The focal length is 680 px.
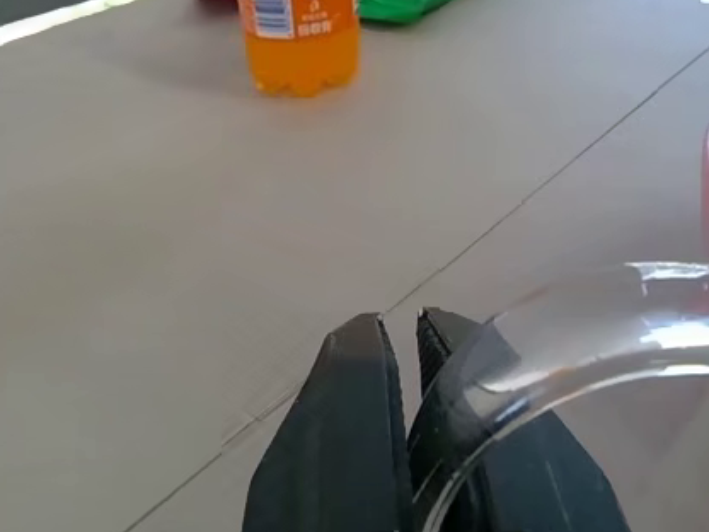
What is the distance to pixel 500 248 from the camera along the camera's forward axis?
24.3 cm

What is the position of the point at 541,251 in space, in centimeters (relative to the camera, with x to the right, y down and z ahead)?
(6.6, -0.5, 24.0)

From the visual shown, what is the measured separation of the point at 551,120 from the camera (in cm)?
32.6

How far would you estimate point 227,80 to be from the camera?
15.29 inches

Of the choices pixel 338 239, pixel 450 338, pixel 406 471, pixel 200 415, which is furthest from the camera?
pixel 338 239

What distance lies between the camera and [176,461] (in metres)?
0.174

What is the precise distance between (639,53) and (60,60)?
0.355 meters

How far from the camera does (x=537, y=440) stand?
0.069 m

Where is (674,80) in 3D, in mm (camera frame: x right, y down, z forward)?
(166, -96, 354)

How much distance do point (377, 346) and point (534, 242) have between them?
0.574 feet

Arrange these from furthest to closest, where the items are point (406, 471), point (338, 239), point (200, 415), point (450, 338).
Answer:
point (338, 239), point (200, 415), point (450, 338), point (406, 471)

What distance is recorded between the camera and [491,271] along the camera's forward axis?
0.761ft

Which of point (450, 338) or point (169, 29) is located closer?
point (450, 338)

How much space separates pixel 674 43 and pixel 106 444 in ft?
1.244

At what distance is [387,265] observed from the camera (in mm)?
238

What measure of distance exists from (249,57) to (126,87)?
8.2 cm

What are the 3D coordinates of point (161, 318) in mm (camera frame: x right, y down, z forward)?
(-65, 17, 222)

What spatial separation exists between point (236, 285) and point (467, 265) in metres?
0.081

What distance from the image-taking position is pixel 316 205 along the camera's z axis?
274mm

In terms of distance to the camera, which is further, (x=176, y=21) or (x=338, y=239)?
(x=176, y=21)

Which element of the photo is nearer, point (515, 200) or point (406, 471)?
point (406, 471)

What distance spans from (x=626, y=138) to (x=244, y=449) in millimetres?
226

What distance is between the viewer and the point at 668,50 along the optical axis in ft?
1.275
